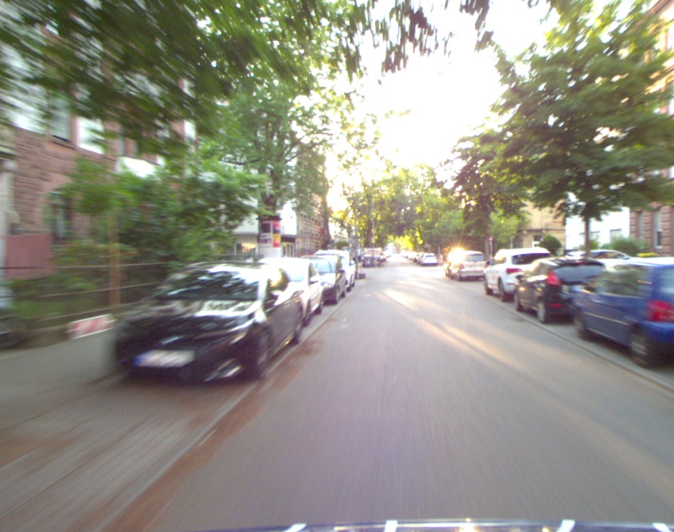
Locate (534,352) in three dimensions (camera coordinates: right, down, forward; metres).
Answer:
(3.44, 1.48, 8.66)

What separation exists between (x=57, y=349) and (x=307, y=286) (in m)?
4.87

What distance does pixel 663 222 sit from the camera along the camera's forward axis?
2817cm

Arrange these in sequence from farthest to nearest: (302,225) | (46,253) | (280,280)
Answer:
(302,225)
(46,253)
(280,280)

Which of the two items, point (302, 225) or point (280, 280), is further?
point (302, 225)

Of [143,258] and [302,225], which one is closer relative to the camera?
[143,258]

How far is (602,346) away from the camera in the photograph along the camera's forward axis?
8885 mm

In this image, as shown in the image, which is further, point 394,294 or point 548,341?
point 394,294

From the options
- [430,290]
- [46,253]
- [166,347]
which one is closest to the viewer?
[166,347]

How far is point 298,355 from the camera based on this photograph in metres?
9.07

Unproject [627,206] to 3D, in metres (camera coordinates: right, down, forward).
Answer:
(7.36, -1.51, 12.40)

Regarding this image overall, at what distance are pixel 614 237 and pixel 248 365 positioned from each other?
29754mm

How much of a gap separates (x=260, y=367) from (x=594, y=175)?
33.2ft

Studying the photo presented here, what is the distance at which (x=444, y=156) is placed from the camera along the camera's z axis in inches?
1232

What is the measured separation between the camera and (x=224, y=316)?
669cm

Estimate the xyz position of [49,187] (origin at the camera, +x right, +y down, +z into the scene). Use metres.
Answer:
(-9.50, -2.65, 18.71)

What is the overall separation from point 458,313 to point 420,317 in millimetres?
1481

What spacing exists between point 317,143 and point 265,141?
2.87 meters

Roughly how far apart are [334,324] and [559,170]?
768cm

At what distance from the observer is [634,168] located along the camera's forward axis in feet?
37.3

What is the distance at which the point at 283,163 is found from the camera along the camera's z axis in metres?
33.7

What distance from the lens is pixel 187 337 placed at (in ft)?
19.6

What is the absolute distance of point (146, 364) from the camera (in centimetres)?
588
